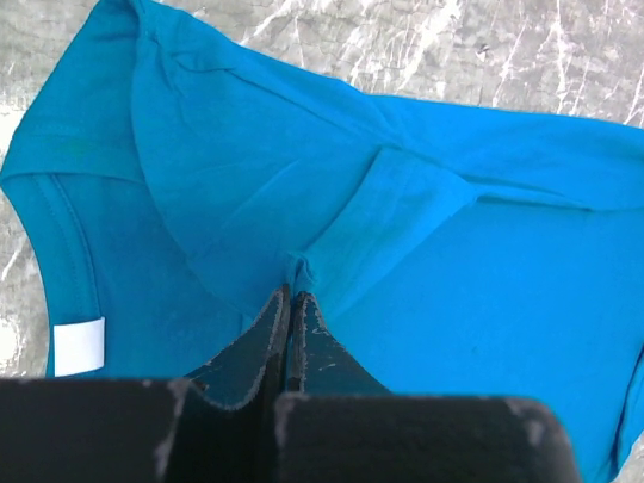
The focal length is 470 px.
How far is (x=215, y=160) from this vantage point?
246 millimetres

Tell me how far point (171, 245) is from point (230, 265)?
3.4cm

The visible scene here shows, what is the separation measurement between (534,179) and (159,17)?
0.969 feet

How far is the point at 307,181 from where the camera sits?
274 mm

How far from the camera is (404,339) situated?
330 millimetres

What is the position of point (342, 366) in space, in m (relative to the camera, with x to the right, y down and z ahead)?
(0.004, 0.023, 0.087)

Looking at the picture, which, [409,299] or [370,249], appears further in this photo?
[409,299]

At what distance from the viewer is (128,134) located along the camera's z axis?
228 millimetres

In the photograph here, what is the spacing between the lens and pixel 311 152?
27.3 cm

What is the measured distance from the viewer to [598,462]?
466 millimetres

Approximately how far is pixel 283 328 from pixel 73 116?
0.557ft

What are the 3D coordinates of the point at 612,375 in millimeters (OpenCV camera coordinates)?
(290, 133, 463)

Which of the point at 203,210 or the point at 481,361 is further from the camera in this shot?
the point at 481,361

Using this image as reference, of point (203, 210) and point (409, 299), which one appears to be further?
point (409, 299)

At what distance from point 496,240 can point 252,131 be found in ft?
0.702

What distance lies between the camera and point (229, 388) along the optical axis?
7.4 centimetres

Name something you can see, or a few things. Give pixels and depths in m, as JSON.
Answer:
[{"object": "small white tag", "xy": [79, 347], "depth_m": 0.222}]

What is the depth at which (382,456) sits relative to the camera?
1.20 inches
